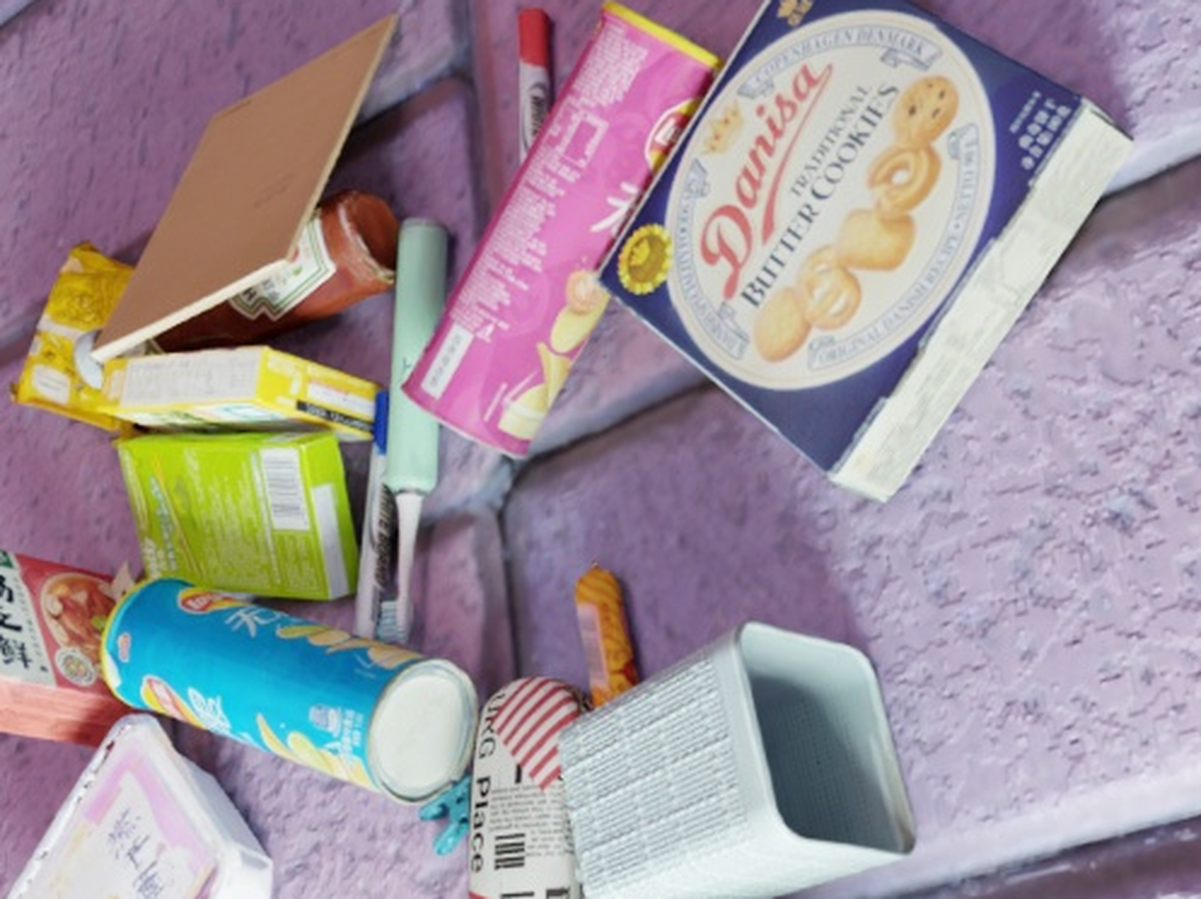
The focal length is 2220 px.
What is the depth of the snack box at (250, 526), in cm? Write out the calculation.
Edges: (132, 519), (353, 520)
Real span across the line of sight ≈ 11.8 cm
Span in pixels = sqrt((353 - 132)^2 + (520 - 519)^2) = 221 px
Depth = focal length * real span / span in pixels = 2220 * 11.8 / 221 = 118.5 cm
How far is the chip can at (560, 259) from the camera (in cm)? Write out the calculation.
Edges: (670, 28), (456, 432)
Real span across the line of sight ≈ 21.7 cm
Span in pixels = sqrt((670 - 456)^2 + (432 - 28)^2) = 457 px
Depth = focal length * real span / span in pixels = 2220 * 21.7 / 457 = 105.4 cm
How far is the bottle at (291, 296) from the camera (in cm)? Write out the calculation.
Edges: (166, 350), (367, 192)
Real span across the line of sight ≈ 14.0 cm
Span in pixels = sqrt((367 - 166)^2 + (350 - 192)^2) = 256 px
Depth = focal length * real span / span in pixels = 2220 * 14.0 / 256 = 121.4 cm
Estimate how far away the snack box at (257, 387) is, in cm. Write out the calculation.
Edges: (105, 382), (376, 398)
Real span across the line of sight ≈ 14.5 cm
Span in pixels = sqrt((376 - 105)^2 + (398 - 382)^2) = 271 px
Depth = focal length * real span / span in pixels = 2220 * 14.5 / 271 = 118.8 cm
